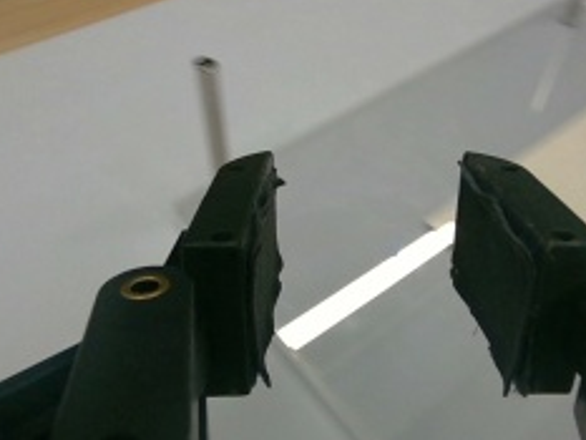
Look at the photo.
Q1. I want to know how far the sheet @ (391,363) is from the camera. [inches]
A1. Looks like 6.6 in.

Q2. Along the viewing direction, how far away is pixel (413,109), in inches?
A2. I'd estimate 9.7 in.

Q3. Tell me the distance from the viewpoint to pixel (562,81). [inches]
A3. Depth: 10.1 in.

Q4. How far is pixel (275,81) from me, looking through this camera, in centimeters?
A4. Close to 26.1 cm.

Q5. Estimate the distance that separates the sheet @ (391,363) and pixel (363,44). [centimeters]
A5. I'd say 17.5 cm.

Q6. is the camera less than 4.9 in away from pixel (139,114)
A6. No.

